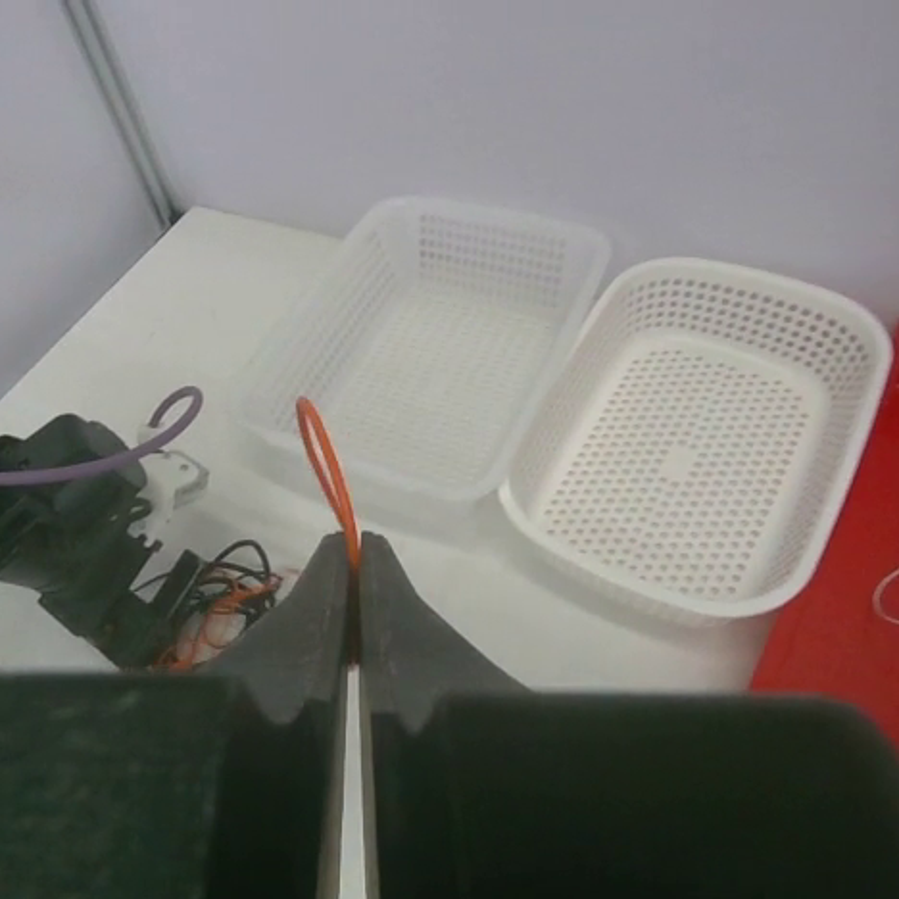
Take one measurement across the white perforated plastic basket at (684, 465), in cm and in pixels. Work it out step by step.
True size ≈ 23.9 cm
Edges: (557, 378), (843, 495)
Apparent size = sqrt((843 - 557)^2 + (495 - 378)^2) = 309 px
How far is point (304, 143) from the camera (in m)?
0.870
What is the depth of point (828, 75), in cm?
55.4
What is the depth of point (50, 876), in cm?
2.9
